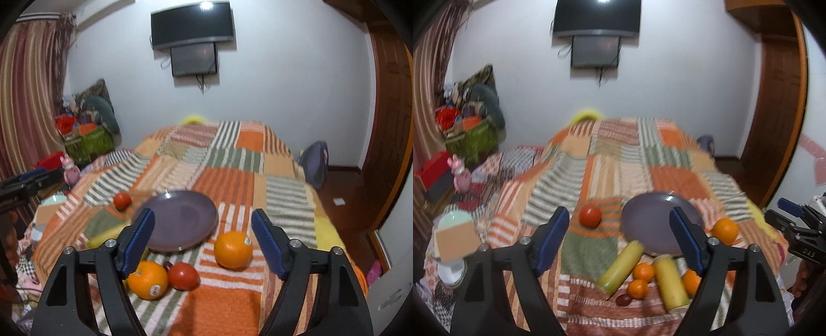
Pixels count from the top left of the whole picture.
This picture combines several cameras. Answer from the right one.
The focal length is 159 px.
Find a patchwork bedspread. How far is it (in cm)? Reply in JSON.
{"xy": [609, 160], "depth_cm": 52.8}
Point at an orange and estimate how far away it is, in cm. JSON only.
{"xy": [725, 230], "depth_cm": 26.0}
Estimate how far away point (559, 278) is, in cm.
20.5
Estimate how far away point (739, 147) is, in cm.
184.4
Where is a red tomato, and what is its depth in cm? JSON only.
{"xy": [590, 216], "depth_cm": 31.6}
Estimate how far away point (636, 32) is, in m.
0.965
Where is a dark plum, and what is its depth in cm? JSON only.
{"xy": [624, 300], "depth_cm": 17.1}
